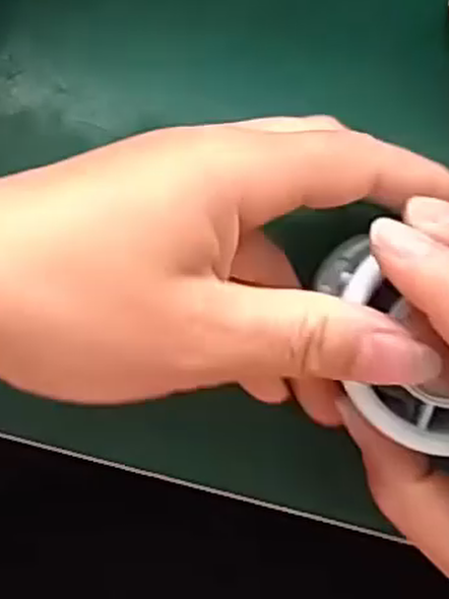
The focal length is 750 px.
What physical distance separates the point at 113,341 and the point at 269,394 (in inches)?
3.30

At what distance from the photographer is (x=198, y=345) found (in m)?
0.180

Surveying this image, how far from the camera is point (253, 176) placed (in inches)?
7.26

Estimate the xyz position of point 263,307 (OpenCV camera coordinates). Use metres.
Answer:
(0.009, 0.001, 0.188)

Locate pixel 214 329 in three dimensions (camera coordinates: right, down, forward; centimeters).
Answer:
(-0.3, 0.6, 18.1)

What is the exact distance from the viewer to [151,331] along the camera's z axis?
17.7 centimetres

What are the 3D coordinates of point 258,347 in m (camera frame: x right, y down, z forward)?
(0.007, 0.010, 0.186)

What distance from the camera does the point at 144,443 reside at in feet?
1.873

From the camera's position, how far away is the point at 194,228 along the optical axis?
7.01 inches

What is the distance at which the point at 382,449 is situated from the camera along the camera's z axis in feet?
0.747

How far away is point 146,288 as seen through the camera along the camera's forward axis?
0.175 metres

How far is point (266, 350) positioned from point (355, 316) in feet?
0.084

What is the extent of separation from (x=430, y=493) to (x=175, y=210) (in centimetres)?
10.8

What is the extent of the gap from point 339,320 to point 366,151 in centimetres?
4.6

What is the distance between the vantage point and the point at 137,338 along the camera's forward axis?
0.177 meters

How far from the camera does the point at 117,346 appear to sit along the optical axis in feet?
0.579
